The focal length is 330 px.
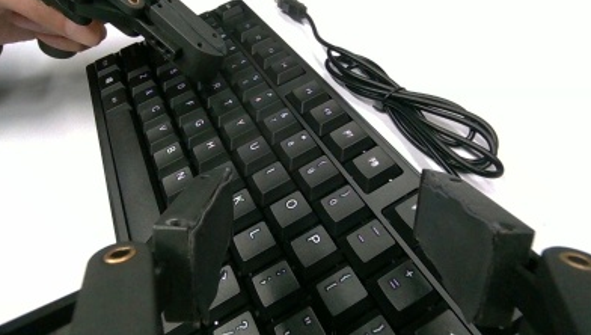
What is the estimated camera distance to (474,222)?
0.230 feet

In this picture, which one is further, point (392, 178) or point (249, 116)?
point (249, 116)

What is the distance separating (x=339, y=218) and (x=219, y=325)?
58 mm

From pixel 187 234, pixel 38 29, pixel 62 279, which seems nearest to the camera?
pixel 187 234

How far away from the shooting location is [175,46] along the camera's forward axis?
0.17m

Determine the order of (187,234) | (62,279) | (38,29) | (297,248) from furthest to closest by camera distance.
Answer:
1. (38,29)
2. (62,279)
3. (297,248)
4. (187,234)

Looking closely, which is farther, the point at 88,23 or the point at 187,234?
the point at 88,23

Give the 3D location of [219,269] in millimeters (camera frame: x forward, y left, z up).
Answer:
(82, 19, -25)

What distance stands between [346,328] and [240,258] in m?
0.05

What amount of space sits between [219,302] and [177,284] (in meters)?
0.06

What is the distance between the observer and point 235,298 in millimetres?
118

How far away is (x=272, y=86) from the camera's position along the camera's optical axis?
188mm

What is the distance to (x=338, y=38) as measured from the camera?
24.1cm

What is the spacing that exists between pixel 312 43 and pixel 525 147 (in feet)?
0.50

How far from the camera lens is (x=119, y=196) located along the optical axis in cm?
15.9

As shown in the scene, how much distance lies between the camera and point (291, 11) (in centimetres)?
25.9

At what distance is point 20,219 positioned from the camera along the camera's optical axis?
177mm

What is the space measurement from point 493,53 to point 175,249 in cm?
22.4

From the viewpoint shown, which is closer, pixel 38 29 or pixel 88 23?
pixel 88 23

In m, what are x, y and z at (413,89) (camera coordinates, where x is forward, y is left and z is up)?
(0.197, -0.071, 0.047)

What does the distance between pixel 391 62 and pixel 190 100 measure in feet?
0.43

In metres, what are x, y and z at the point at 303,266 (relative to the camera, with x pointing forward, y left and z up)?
(0.120, -0.003, -0.036)

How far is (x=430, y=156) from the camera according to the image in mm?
166
